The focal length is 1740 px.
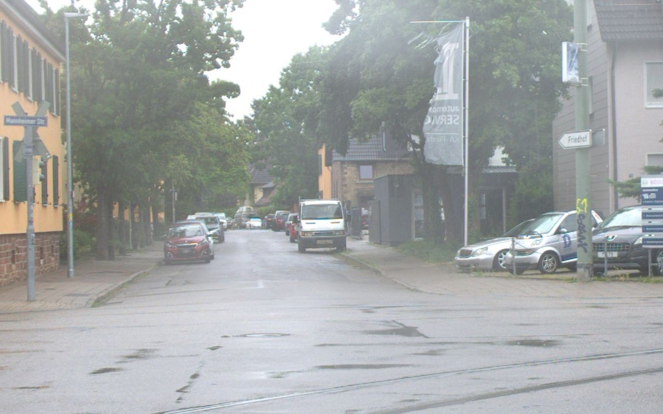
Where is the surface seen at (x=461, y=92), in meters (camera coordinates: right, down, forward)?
(3.65, -3.21, 48.97)

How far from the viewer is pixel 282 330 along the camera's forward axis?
899 inches

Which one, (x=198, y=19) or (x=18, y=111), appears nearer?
(x=18, y=111)

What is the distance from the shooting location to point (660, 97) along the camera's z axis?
55.0 metres

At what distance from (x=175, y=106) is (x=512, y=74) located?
14.7 meters

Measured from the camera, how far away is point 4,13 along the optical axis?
1520 inches

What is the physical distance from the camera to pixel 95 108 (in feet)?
191

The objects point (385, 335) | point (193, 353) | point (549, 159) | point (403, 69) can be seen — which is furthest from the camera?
point (549, 159)

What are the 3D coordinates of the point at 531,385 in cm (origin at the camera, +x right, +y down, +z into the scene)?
(175, 155, 1518)

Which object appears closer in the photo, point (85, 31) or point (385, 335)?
point (385, 335)

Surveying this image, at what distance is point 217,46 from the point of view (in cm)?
5847

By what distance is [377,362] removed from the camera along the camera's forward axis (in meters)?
17.6

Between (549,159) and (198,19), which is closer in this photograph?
(198,19)

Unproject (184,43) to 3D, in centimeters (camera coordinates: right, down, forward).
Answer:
(-510, -563, 6083)

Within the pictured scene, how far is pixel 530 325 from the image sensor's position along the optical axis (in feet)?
74.9

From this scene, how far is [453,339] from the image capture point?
20407 mm

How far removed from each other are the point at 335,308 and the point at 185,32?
111ft

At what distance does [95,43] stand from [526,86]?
1514cm

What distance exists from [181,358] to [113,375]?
75.8 inches

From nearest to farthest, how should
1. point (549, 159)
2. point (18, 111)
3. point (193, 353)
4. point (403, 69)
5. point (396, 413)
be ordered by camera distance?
point (396, 413)
point (193, 353)
point (18, 111)
point (403, 69)
point (549, 159)

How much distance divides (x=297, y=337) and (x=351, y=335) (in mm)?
838

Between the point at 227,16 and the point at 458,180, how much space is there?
9726 mm

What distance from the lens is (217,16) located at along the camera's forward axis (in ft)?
192
